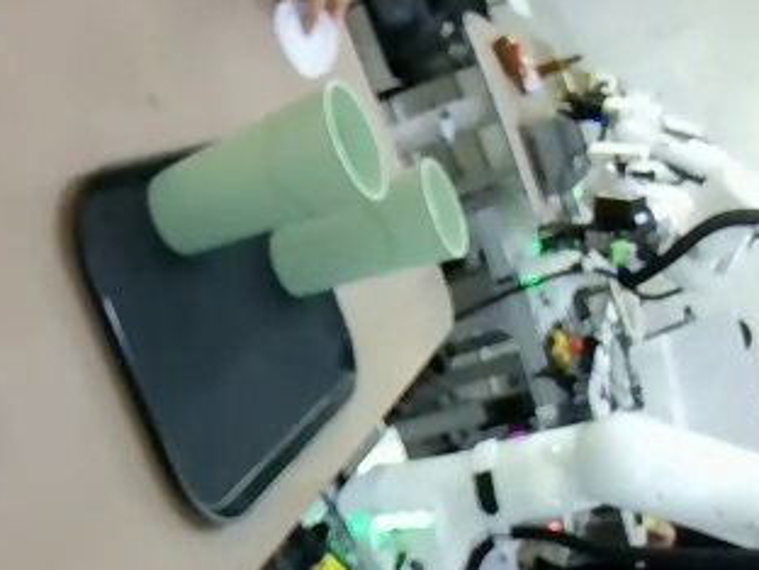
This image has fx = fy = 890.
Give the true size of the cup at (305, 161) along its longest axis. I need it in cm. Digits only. 17.1
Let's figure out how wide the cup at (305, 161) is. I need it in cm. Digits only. 6.8
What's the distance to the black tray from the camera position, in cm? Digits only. 69.3
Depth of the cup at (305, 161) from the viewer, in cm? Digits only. 56.5
